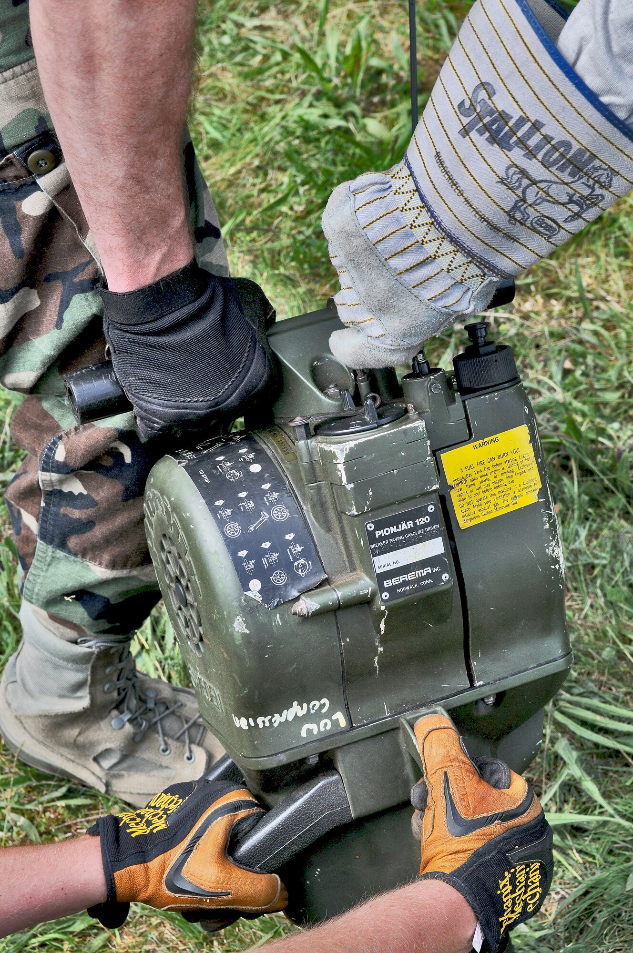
Operator: distance from camera to the black fuel cap? Answer in cm. Number only.
Robot: 107.8
Operator: how far apart the black fuel cap at x=483, y=362 and the black glove at x=190, y=349
Answer in cm. Number only.
Robot: 22.7
Operator: Let me know the depth of the olive green engine housing. Answer in cm. Number only.
Robot: 102.6
Operator: Please report the distance between the lens and the orange and black mechanic glove at x=185, y=856. Answer in cm. Number only.
Robot: 107.9
